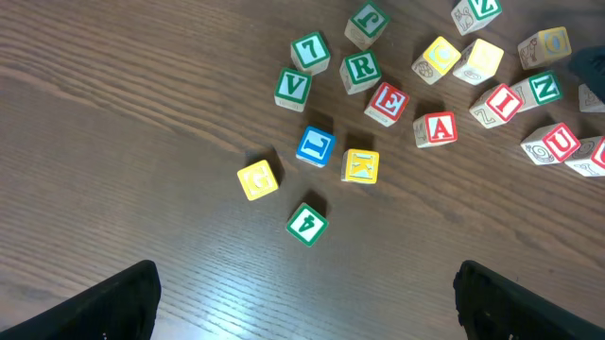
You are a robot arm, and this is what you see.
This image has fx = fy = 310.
**Measured lengthwise in real life, which is shorter, the yellow-topped cube @ x=475, y=67 or the yellow cube @ x=257, y=178?**
The yellow cube.

**Which side of the yellow-topped cube @ x=475, y=67 is the yellow cube @ x=257, y=178 on in the image, left or right?**
Left.

**Considering the gripper fingers open to 20 millimetres, is the blue cube @ x=316, y=146 narrow enough to fit between them? Answer yes or no.**
No.

**Which vertical direction in the frame gets the yellow-topped cube @ x=475, y=67 over to the blue cube @ x=316, y=146?**
Down.

**Is the red-lettered wooden cube @ x=388, y=104 narrow enough for gripper fingers that max out at 70 millimetres? Answer yes or no.**
Yes.

